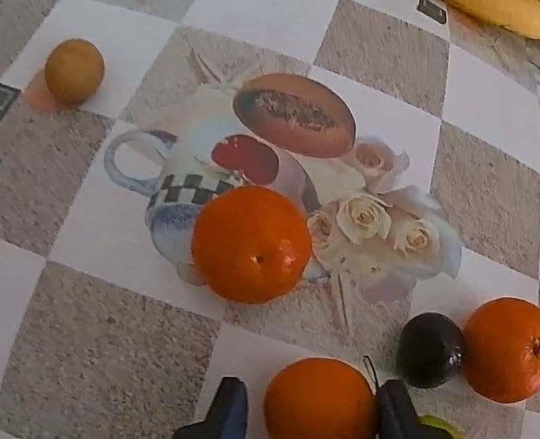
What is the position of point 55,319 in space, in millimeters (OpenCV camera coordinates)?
(-73, 31, 131)

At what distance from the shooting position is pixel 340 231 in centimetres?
16.3

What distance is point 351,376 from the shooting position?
113 millimetres

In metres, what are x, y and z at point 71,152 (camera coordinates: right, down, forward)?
(-0.077, -0.028, 0.156)

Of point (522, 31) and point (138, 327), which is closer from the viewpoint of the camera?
point (138, 327)

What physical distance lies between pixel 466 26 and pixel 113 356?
26.6cm

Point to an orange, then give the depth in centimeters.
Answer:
(322, 414), 10.4 centimeters

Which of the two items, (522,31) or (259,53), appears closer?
(259,53)

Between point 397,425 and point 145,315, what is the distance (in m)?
0.09

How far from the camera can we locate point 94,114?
6.45 inches

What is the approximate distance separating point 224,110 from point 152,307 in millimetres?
84

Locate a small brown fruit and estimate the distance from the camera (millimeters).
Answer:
[75, 72], 148 millimeters

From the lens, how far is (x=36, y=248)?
13.9cm

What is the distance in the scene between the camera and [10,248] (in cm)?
13.7

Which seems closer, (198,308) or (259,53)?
(198,308)

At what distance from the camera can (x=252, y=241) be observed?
124 millimetres

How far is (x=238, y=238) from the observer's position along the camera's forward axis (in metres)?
0.12

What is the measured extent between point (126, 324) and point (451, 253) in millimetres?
130

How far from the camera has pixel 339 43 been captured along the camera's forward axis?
0.20 metres
